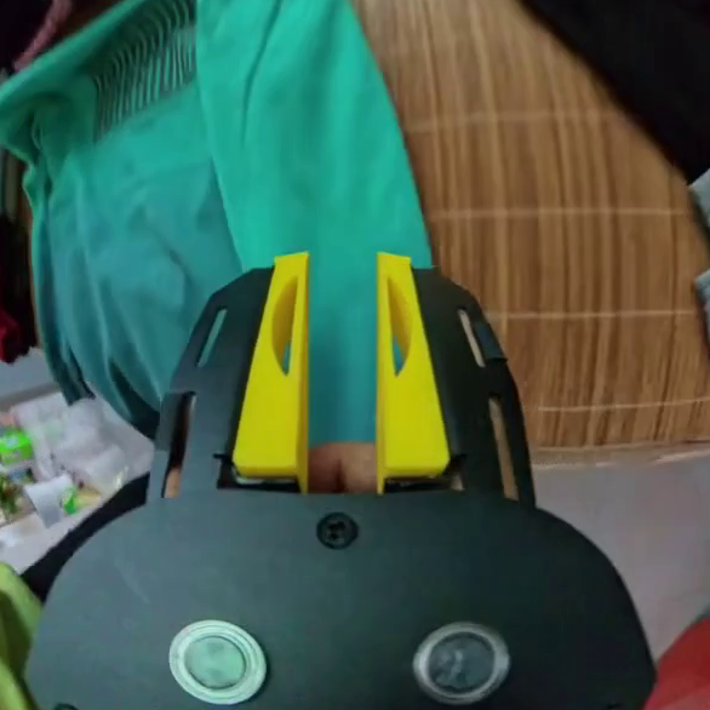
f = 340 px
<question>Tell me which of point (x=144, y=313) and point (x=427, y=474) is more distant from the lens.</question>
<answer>Point (x=144, y=313)</answer>
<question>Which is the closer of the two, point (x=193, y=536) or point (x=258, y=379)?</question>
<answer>Point (x=193, y=536)</answer>
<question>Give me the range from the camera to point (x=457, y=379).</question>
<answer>8.0 cm</answer>
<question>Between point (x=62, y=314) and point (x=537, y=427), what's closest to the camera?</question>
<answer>Point (x=537, y=427)</answer>
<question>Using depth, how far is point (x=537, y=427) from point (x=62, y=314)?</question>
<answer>59.7 cm</answer>
